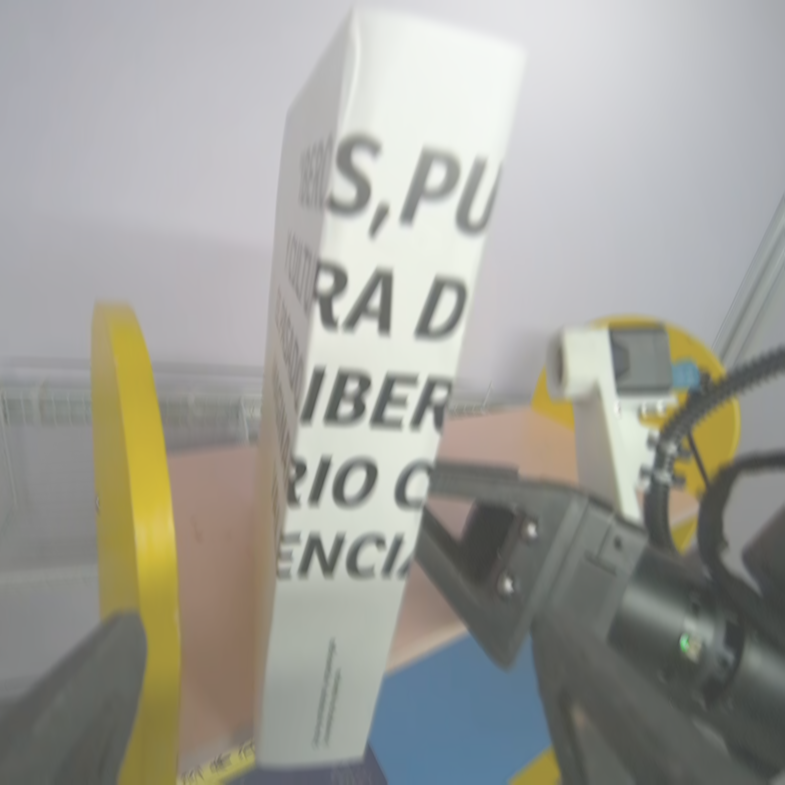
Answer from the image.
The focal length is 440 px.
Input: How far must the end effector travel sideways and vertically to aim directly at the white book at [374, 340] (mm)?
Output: 12 mm right, then 49 mm up.
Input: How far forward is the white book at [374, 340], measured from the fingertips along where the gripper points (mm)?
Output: Approximately 40 mm.
